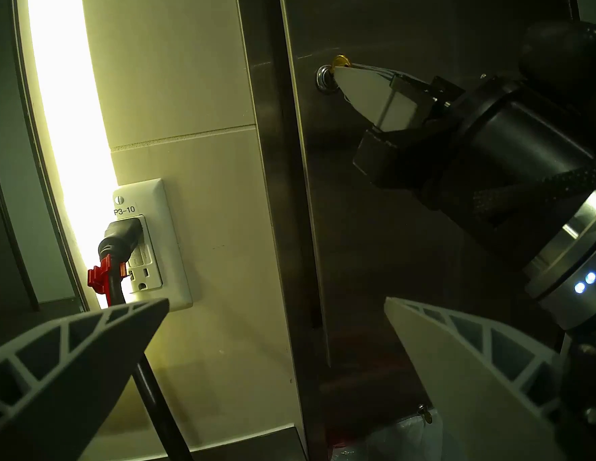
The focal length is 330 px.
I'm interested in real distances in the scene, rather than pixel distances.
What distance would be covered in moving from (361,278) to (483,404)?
0.277m

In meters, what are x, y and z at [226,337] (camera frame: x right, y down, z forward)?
(-0.069, 0.105, 0.316)

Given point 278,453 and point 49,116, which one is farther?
point 278,453

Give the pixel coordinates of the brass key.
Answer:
[340, 59]

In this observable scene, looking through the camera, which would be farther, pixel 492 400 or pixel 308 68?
pixel 308 68

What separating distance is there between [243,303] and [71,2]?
29.6 centimetres

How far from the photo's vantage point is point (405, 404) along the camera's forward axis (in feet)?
1.682

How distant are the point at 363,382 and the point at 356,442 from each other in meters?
0.163

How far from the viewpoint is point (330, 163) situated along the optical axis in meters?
0.295

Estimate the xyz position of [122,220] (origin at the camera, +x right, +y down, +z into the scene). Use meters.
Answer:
(-0.141, -0.007, 0.251)

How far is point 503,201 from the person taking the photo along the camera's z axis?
11.3 centimetres

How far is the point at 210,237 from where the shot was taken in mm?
286

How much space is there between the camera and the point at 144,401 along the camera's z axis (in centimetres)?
16.0

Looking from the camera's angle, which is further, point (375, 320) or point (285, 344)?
point (375, 320)

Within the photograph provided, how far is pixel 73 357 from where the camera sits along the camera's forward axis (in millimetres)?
64

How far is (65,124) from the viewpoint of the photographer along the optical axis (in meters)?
0.224

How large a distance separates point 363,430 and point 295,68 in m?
0.532

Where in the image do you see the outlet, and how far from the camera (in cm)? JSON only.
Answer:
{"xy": [147, 242], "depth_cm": 26.6}

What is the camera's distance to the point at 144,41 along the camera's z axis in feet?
0.754
